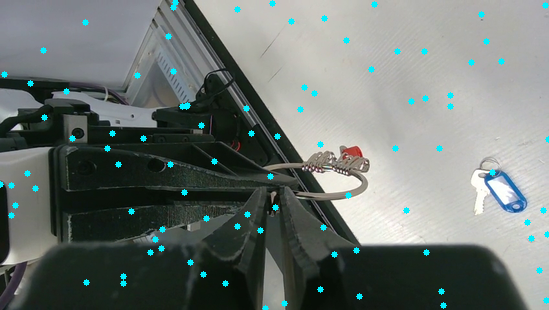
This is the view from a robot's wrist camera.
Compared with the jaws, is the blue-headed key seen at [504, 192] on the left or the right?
right
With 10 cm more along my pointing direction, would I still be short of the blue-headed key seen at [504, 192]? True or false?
False.
